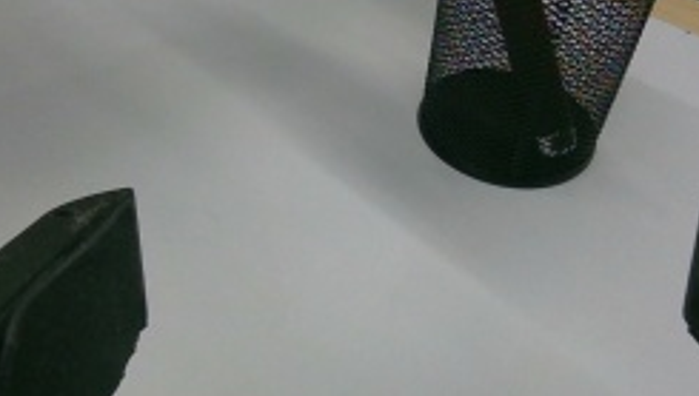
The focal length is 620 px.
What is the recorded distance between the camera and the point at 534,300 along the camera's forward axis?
0.731 ft

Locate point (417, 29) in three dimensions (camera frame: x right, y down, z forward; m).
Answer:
(0.039, -0.097, 0.353)

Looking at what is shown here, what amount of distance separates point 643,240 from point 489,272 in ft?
0.222

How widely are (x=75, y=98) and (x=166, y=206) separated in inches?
3.52

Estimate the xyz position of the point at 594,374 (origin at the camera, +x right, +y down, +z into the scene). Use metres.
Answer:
(0.080, 0.058, 0.203)

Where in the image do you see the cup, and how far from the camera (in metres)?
(537, 38), 0.216 metres

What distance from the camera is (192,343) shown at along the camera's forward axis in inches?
8.05

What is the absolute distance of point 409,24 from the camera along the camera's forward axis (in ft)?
1.172

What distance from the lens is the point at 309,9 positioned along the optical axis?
36.2 cm

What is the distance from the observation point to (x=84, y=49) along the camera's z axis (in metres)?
0.322

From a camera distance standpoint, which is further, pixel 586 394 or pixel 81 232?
pixel 586 394

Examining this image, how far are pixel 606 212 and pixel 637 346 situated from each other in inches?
2.51

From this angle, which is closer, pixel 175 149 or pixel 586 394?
pixel 586 394

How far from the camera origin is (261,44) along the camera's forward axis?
1.094ft

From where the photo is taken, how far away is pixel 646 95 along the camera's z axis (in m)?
0.317

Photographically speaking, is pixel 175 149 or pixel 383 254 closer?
pixel 383 254

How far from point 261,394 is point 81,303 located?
131 millimetres

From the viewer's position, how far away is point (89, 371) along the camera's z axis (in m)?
0.075
